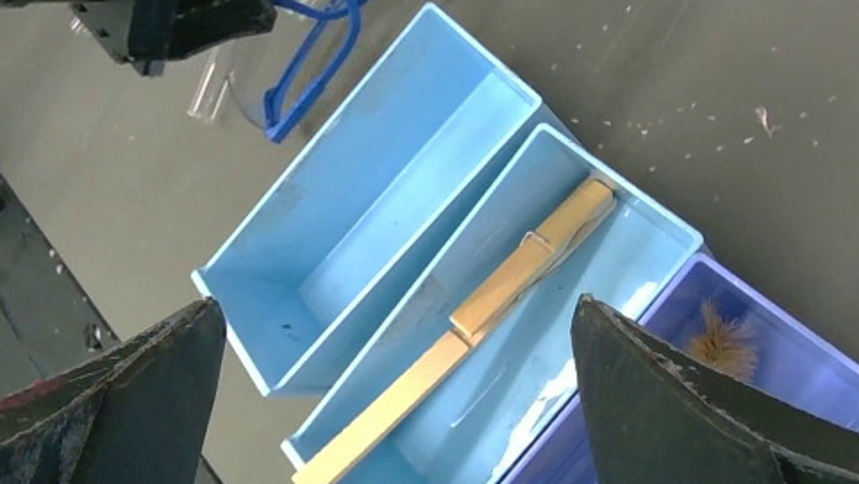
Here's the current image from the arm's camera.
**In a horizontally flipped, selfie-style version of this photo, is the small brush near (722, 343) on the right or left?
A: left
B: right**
A

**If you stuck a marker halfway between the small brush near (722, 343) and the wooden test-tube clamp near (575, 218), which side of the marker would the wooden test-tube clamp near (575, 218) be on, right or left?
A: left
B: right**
A

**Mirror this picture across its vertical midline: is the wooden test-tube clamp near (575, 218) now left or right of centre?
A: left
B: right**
A

